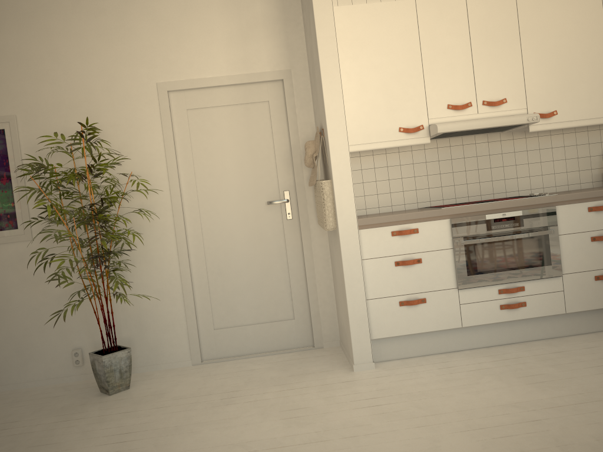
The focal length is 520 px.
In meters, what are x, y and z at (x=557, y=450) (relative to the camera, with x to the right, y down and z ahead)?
(0.99, 0.89, 2.03)

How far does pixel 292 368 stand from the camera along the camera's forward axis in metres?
3.42

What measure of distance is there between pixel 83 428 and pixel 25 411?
65 centimetres

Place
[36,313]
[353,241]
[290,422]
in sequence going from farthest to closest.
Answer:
[36,313]
[353,241]
[290,422]

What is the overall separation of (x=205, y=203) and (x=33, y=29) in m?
1.69

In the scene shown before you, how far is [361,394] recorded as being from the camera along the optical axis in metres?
2.84

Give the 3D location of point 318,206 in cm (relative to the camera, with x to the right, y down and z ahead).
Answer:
(12, -10, 348)

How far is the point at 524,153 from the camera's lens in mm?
3881

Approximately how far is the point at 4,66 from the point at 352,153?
250 centimetres

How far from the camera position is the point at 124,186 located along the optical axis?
3.69 meters

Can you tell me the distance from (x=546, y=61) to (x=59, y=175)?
324 centimetres

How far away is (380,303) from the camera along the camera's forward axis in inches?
129

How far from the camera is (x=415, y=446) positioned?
218 centimetres

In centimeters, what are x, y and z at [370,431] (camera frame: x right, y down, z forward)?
(31, 95, 237)

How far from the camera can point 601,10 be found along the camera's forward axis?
3546mm

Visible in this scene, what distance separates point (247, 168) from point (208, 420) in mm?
1781

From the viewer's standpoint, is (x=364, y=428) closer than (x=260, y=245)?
Yes

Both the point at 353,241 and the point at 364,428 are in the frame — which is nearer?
the point at 364,428

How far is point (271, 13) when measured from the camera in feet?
12.2

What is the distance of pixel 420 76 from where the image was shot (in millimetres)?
3474

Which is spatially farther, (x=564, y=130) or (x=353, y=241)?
(x=564, y=130)

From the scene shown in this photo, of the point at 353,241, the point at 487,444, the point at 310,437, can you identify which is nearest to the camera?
the point at 487,444

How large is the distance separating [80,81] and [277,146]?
144cm
